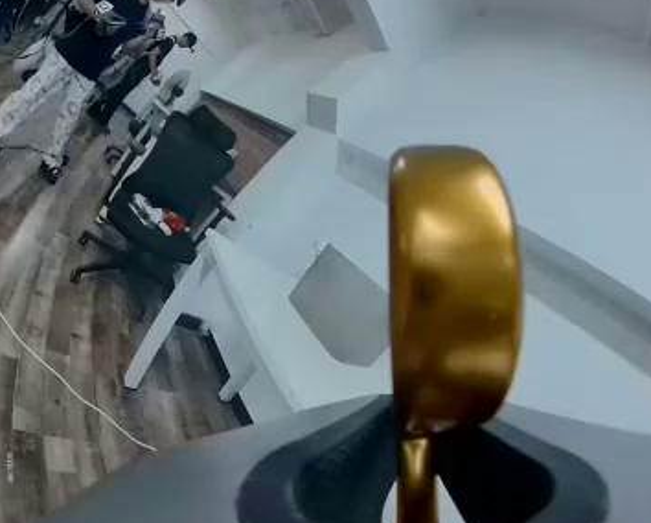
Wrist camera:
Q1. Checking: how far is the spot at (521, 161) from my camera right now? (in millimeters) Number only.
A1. 883

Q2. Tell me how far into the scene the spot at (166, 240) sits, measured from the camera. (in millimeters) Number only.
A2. 1490

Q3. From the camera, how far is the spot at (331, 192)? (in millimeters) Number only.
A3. 1717

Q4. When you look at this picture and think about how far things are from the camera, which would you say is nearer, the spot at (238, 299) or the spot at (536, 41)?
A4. spot at (238, 299)

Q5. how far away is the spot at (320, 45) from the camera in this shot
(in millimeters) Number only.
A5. 3030

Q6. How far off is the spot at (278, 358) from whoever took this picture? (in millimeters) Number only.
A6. 591

